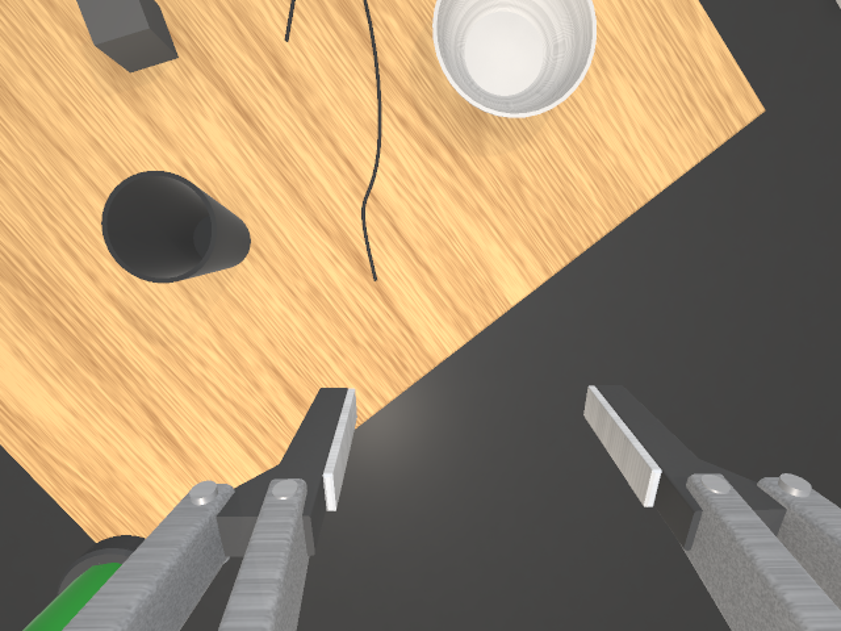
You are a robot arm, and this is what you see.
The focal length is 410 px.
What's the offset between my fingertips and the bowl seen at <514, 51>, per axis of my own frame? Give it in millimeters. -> right 64 millimetres; up 146 millimetres; forward 282 millimetres
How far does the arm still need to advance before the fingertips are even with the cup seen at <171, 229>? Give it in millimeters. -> 205 millimetres
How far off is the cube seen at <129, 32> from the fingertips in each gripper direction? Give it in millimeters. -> left 209 millimetres; up 146 millimetres; forward 231 millimetres
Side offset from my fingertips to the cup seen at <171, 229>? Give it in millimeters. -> left 194 millimetres
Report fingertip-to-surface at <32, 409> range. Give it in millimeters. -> 402 millimetres
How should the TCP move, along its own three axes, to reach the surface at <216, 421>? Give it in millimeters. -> left 185 millimetres; down 141 millimetres; forward 196 millimetres
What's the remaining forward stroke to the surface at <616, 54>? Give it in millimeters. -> 291 millimetres
